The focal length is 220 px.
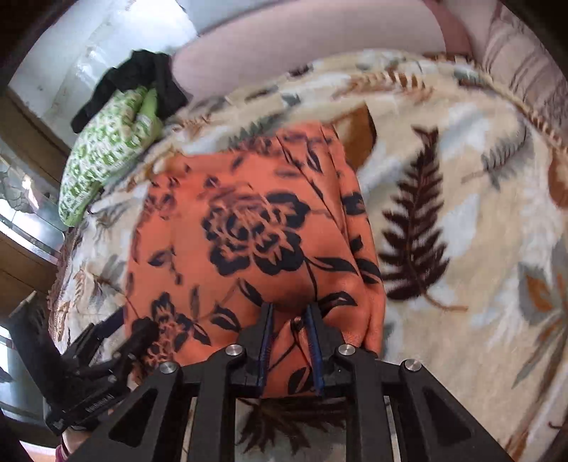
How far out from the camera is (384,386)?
0.065 meters

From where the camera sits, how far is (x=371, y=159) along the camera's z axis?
8.24 inches

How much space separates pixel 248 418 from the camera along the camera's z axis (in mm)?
142

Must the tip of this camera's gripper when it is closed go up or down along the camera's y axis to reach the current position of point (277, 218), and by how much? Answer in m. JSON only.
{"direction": "up", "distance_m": 0.057}

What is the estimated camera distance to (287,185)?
15.6 cm

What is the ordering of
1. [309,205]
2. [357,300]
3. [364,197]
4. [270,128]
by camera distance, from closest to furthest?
[357,300], [309,205], [364,197], [270,128]

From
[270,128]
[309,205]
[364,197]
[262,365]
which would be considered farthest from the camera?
[270,128]

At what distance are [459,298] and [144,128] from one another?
2.025 ft

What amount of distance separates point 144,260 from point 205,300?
0.094m

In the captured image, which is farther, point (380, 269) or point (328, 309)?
point (380, 269)

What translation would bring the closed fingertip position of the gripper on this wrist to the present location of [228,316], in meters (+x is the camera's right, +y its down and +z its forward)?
(-0.039, 0.006, 0.002)

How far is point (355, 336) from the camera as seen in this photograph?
0.116 m

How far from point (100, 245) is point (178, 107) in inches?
14.74

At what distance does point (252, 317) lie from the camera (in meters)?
0.126

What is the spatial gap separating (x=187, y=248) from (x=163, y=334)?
0.076 metres

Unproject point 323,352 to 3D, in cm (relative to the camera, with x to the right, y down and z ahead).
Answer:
(1.4, 4.1, 8.1)

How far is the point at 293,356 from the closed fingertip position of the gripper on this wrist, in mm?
28

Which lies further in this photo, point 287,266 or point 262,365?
point 287,266

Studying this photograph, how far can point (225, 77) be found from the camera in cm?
35.6

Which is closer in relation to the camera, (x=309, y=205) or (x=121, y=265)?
(x=309, y=205)

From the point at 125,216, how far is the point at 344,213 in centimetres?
42.8

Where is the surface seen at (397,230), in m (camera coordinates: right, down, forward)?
(0.093, -0.017, 0.169)

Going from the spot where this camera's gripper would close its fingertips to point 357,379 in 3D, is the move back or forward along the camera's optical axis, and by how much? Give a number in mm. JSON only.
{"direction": "back", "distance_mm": 66}

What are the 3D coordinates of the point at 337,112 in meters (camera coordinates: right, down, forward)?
(0.069, -0.195, 0.259)

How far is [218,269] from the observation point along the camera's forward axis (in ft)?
0.465

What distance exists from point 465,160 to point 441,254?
0.415 ft

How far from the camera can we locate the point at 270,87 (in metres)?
0.351
